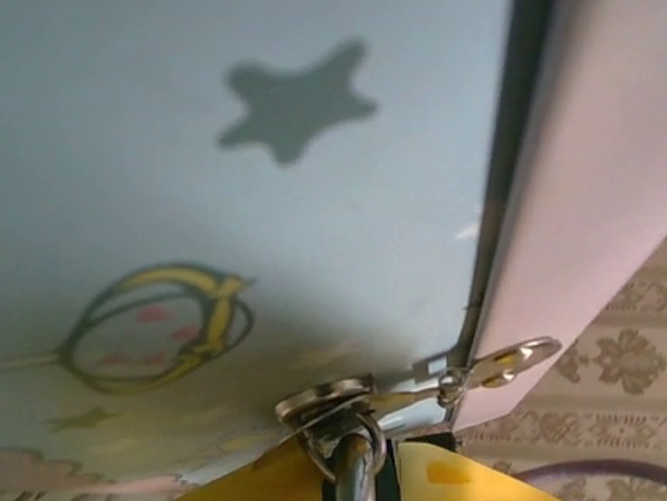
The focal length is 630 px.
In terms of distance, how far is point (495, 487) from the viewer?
7.5cm

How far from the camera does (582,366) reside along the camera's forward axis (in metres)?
0.65

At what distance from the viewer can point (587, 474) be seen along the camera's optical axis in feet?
2.01

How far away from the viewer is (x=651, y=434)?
0.62 metres

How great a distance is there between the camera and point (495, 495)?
74 millimetres

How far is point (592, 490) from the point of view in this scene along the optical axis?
0.61 m

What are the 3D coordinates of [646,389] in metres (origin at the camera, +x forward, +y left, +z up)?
(0.635, -0.323, -0.143)

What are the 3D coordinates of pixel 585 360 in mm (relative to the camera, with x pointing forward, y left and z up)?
(654, -266, -116)

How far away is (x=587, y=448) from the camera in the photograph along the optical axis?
62.5cm

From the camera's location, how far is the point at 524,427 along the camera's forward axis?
25.21 inches

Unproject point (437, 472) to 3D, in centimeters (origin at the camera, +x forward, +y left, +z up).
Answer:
(8.0, -1.3, -2.9)

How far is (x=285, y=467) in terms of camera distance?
0.08 metres
